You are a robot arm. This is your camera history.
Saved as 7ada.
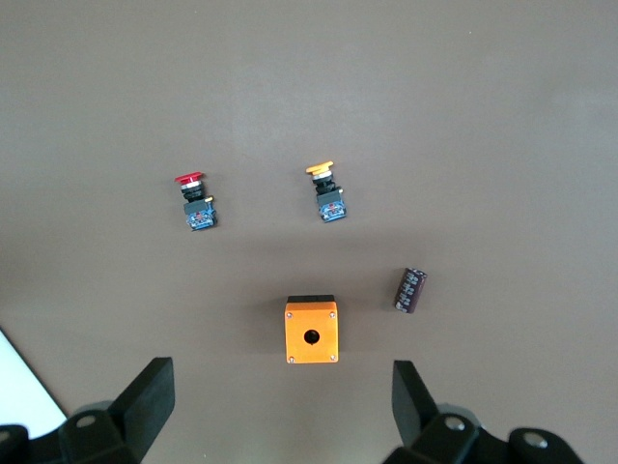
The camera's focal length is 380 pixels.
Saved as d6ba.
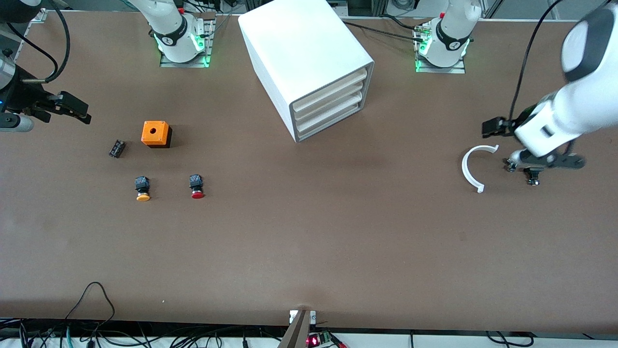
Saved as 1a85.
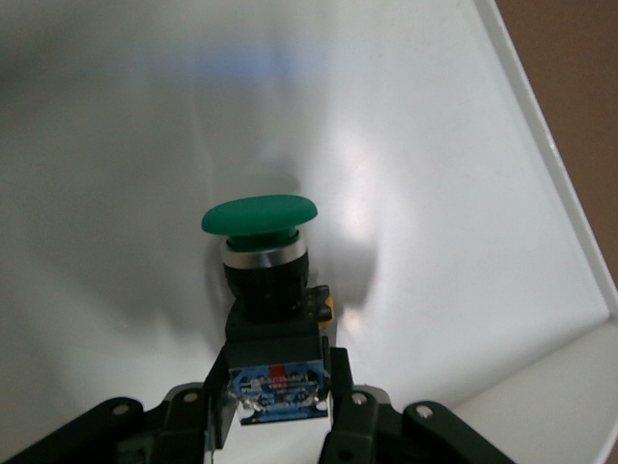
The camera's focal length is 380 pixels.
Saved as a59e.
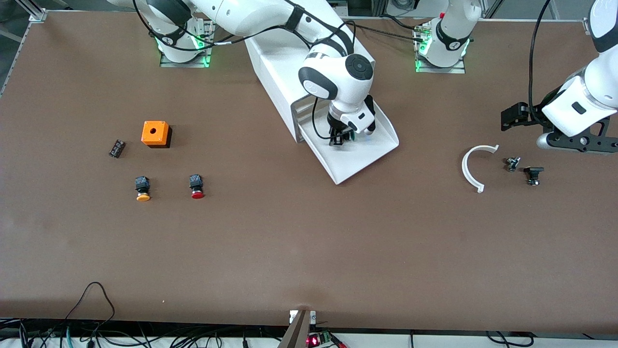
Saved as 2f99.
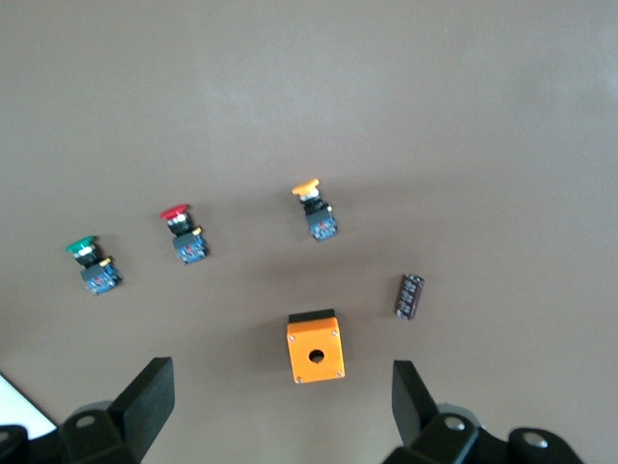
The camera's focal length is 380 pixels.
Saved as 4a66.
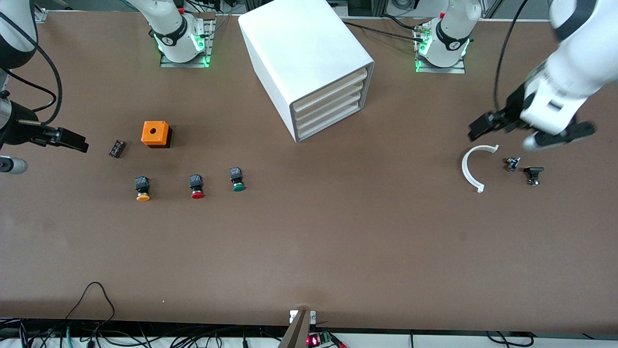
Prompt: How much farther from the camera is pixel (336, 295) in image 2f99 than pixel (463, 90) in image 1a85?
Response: 41.7 cm

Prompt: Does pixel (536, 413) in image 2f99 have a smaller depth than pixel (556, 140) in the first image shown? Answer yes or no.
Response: No

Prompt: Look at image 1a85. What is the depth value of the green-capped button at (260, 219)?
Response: Around 12.0 cm

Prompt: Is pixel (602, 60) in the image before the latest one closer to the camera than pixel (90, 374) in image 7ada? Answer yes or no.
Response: Yes

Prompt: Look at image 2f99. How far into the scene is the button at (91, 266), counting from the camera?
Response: Around 51.4 cm

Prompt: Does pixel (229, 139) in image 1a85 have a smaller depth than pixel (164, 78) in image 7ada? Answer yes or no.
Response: Yes

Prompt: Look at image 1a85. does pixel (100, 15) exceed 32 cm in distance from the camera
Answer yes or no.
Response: No

